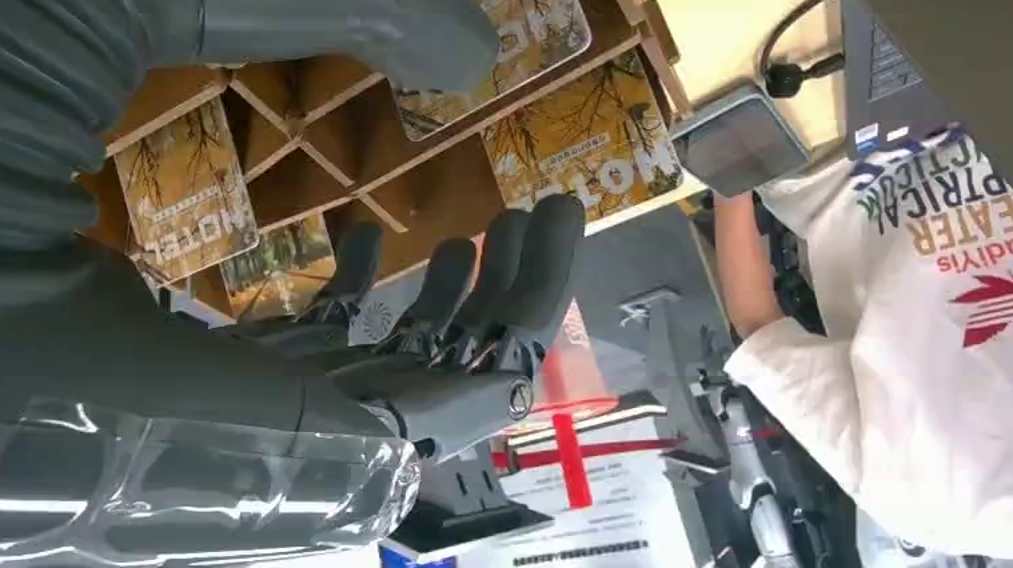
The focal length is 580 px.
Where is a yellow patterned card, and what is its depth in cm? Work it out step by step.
Position in the image: (582, 144)
Edges: (498, 181), (661, 116)
Span in the image = sqrt((661 - 498)^2 + (181 - 116)^2) = 175 px
Physical span: about 5.4 cm
Depth = focal length * physical span / span in the image = 580 * 5.4 / 175 = 17.9 cm
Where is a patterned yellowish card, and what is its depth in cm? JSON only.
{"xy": [176, 168], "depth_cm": 19.8}
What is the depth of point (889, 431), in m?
0.701
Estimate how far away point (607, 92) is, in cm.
17.7
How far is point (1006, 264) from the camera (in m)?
0.678
